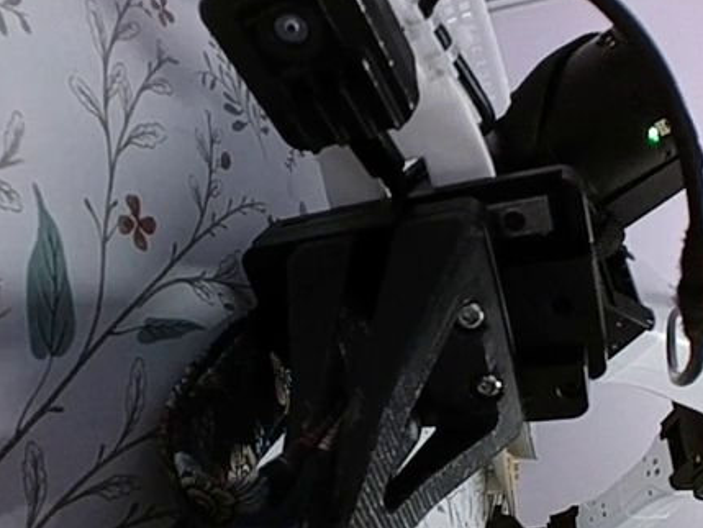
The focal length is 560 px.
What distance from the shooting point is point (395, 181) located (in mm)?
155

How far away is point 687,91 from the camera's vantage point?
73.9cm

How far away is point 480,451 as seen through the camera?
0.130m

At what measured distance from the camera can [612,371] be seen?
265 millimetres

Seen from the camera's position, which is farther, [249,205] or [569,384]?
[249,205]

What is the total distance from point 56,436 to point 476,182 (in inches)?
4.73

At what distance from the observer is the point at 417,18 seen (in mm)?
129

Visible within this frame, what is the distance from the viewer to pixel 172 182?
0.153 metres

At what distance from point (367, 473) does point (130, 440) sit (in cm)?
5.8

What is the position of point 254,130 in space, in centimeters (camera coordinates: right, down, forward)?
(-3.8, -5.2, 21.3)

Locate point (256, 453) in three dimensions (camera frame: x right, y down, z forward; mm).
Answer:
(-26, 51, 143)

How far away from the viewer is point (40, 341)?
9.8 centimetres

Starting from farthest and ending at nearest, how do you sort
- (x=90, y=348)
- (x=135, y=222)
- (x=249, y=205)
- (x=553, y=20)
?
(x=553, y=20) > (x=249, y=205) > (x=135, y=222) > (x=90, y=348)

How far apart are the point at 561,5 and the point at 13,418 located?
0.947 meters

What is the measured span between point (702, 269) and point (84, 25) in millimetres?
152

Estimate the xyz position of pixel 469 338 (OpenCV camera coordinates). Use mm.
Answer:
(28, 18, 131)

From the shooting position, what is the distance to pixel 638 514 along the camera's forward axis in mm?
429

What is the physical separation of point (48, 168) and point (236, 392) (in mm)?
74

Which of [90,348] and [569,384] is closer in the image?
[90,348]

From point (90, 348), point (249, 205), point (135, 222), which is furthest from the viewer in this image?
point (249, 205)

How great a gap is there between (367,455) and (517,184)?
0.083 meters

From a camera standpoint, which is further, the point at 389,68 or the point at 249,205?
the point at 249,205

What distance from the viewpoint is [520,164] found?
0.199 meters
